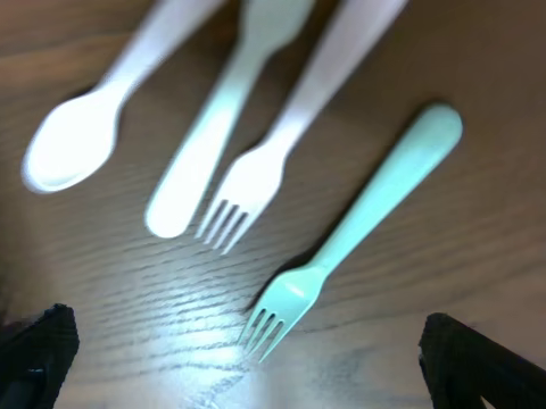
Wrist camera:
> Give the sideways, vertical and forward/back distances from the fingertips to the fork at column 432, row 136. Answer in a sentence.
Travel 0.091 m right, 0.026 m up and 0.107 m forward.
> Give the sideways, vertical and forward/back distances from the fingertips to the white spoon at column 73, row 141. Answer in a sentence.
Travel 0.088 m left, 0.022 m up and 0.110 m forward.
